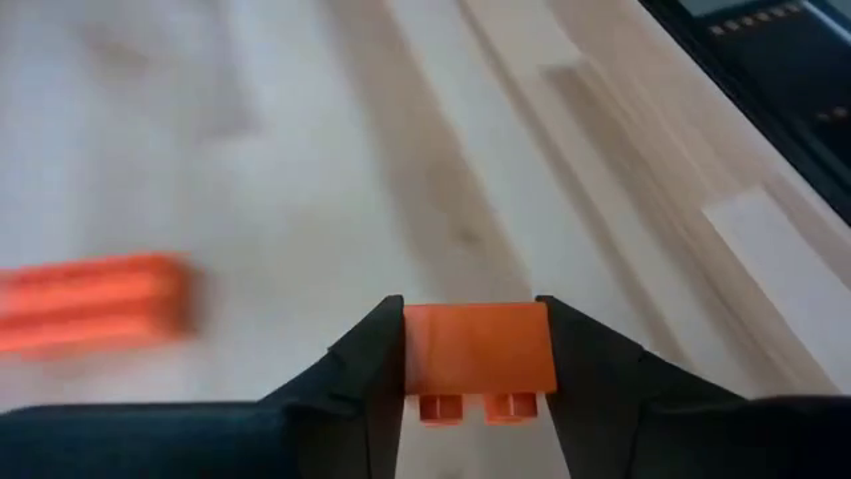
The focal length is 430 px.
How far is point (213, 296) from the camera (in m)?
0.16
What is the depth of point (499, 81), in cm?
21.0
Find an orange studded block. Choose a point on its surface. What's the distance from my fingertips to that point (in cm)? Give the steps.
Where the fingertips would meet: at (468, 319), depth ≈ 11.0 cm
Orange studded block: at (108, 304), depth ≈ 14.0 cm
Forward = object depth - fingertip depth = 14.0 - 11.0 = 3.0 cm
Right of the fingertips ≈ -11.5 cm
Down from the fingertips ≈ 0.1 cm
Total distance = √(forward² + right² + down²) = √(3.0² + (-11.5)² + 0.1²) = 11.9 cm
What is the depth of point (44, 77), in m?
0.22
